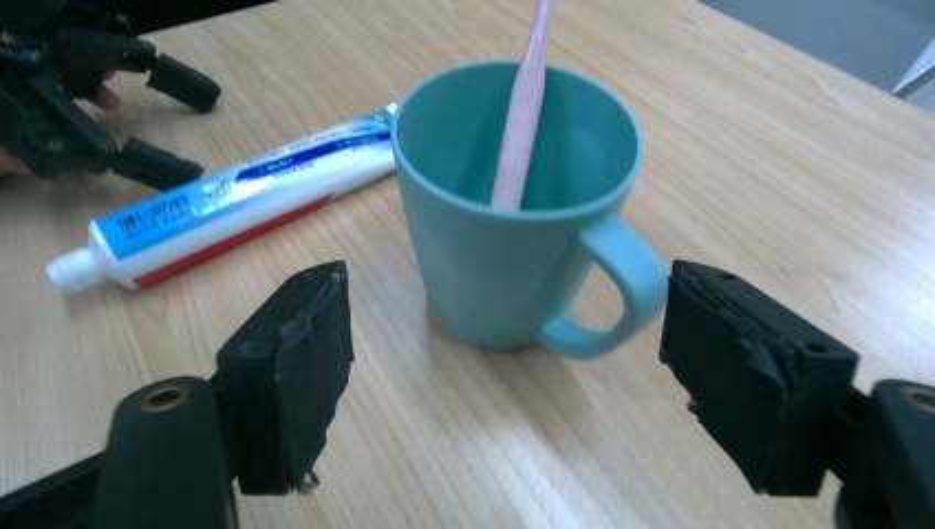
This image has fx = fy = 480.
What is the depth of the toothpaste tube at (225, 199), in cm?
24.3
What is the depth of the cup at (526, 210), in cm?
17.4
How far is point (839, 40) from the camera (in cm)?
128.5
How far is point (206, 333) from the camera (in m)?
0.229
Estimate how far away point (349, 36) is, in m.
0.402
